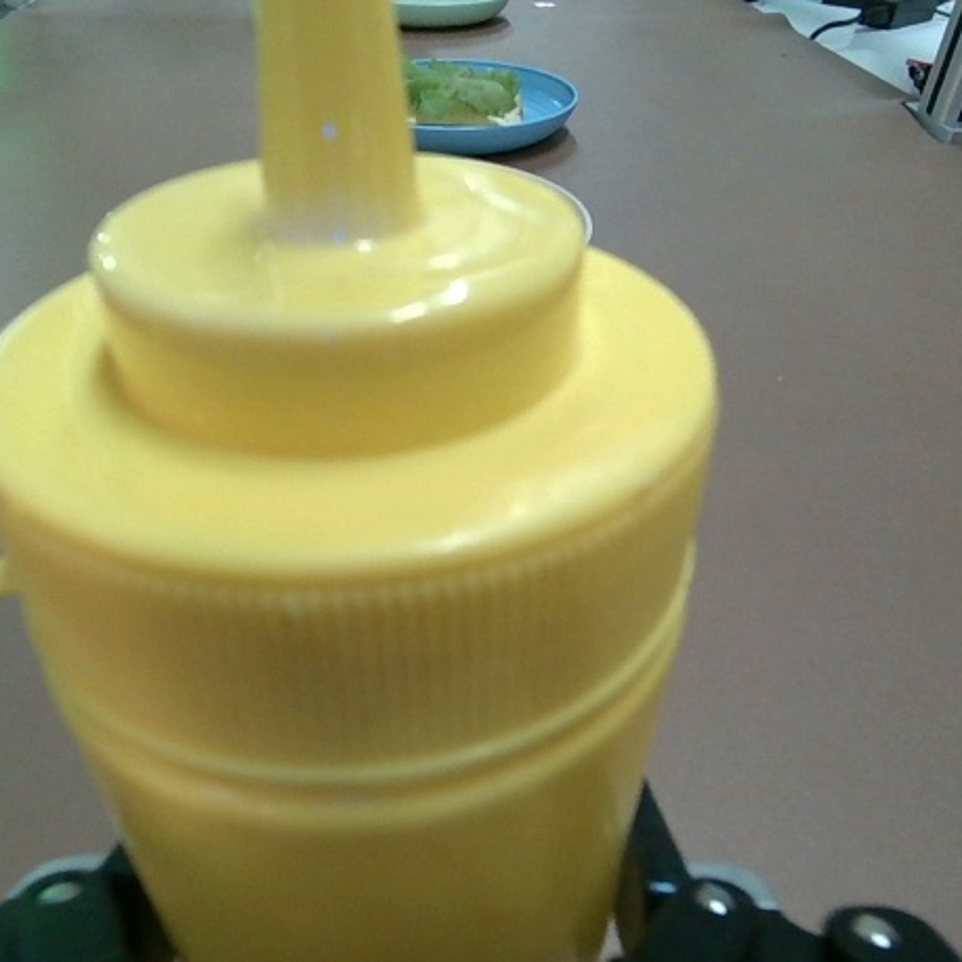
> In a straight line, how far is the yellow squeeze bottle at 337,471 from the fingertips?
roughly 11.3 centimetres
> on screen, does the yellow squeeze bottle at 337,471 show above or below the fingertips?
above
